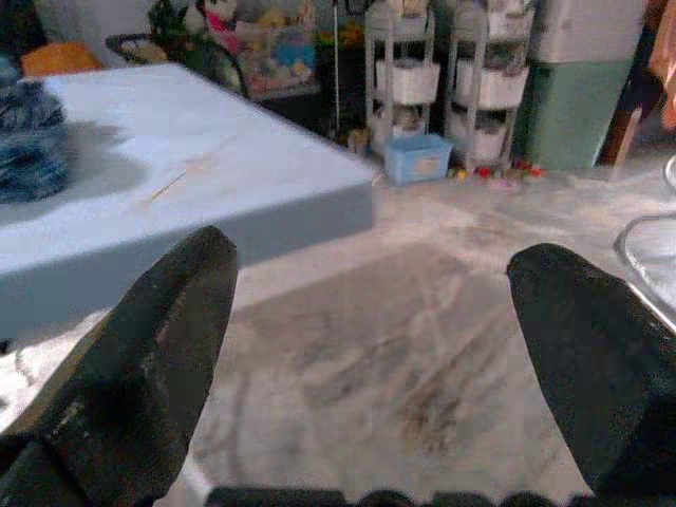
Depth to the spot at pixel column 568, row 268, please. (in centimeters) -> As far as I can tell, the spot at pixel column 568, row 268 is 8.4 cm from the camera.
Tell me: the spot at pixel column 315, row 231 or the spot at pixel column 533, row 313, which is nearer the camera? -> Of the spot at pixel column 315, row 231 and the spot at pixel column 533, row 313, the camera is closer to the spot at pixel column 533, row 313.
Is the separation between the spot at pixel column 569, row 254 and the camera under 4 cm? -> Nope
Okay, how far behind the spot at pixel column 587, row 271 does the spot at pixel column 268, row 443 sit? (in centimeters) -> Behind the spot at pixel column 587, row 271, at a greater camera distance, sits the spot at pixel column 268, row 443, by 79.1 cm.
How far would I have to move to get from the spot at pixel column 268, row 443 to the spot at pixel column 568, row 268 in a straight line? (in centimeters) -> The straight-line distance between the spot at pixel column 268, row 443 and the spot at pixel column 568, row 268 is 90.3 cm.
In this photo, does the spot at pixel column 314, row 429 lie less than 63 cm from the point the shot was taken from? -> Nope
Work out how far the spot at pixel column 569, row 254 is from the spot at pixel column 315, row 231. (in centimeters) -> Straight-line distance, the spot at pixel column 569, row 254 to the spot at pixel column 315, row 231: 21.5 cm.
